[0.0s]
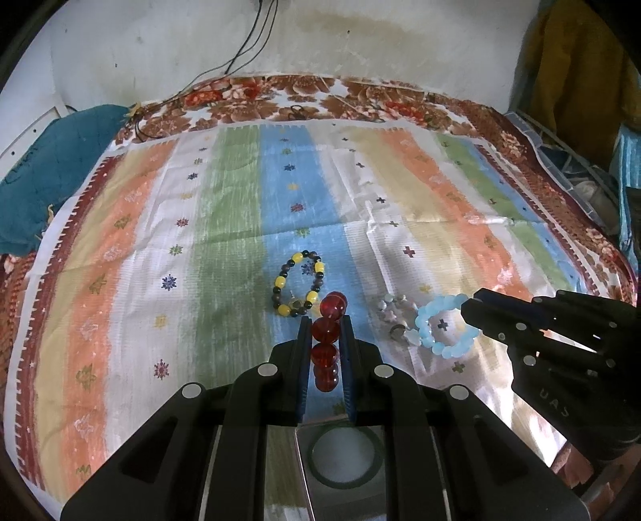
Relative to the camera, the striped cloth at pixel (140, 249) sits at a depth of 0.294 metres.
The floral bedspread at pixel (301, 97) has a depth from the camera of 0.659 metres.
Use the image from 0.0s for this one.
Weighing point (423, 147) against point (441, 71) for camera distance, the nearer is point (423, 147).
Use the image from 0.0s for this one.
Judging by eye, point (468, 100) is 0.799 metres from the camera.
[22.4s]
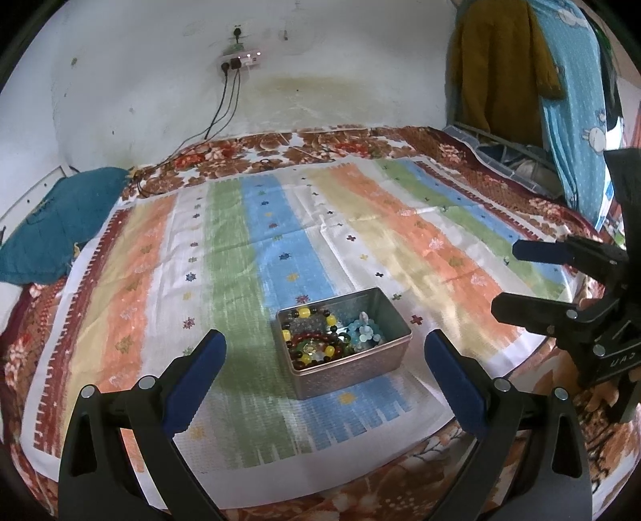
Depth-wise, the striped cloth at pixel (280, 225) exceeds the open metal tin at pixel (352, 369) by 0.299 metres.
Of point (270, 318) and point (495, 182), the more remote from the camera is point (495, 182).
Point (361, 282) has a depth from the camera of 0.413 metres.
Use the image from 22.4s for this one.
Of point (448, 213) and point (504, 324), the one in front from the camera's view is point (504, 324).
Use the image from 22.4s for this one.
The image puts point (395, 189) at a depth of 0.730 metres.
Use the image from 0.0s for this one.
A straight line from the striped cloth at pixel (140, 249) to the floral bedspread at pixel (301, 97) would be 0.663 metres long.
